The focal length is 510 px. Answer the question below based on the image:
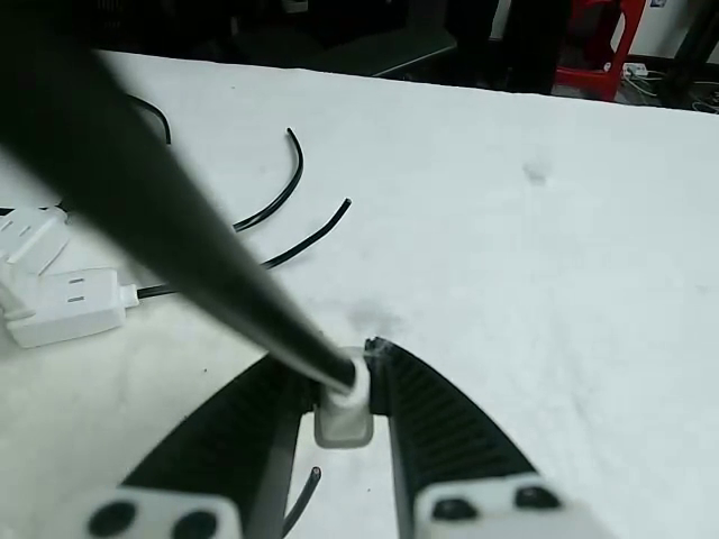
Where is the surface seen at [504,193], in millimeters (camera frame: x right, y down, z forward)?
(92, -52, 347)

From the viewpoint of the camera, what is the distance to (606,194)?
1.165 feet

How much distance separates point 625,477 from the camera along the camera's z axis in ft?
0.73

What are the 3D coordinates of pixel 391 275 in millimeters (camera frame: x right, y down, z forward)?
(12, 3, 290)

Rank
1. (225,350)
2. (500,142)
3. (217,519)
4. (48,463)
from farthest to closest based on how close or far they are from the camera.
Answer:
(500,142) > (225,350) > (48,463) > (217,519)

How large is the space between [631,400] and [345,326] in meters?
0.14

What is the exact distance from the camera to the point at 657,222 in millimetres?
339

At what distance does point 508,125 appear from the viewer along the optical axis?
407mm

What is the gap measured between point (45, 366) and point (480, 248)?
0.782 feet

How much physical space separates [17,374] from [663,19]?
1.89 meters

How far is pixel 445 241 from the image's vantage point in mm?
312

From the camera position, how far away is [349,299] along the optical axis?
27.6 cm

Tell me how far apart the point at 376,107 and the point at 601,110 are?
0.19 meters

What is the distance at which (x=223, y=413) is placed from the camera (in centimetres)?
9.8

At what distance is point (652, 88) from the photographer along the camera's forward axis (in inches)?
65.63

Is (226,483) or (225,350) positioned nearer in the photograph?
(226,483)

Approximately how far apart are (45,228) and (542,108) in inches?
14.66

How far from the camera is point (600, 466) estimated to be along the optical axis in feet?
0.74

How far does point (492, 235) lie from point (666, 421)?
0.451 feet

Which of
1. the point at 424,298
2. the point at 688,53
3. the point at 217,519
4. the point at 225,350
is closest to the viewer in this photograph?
the point at 217,519

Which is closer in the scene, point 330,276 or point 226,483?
point 226,483

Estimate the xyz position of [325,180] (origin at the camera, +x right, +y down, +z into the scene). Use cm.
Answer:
(-3.1, -6.1, 34.3)

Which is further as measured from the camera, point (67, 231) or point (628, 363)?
point (67, 231)
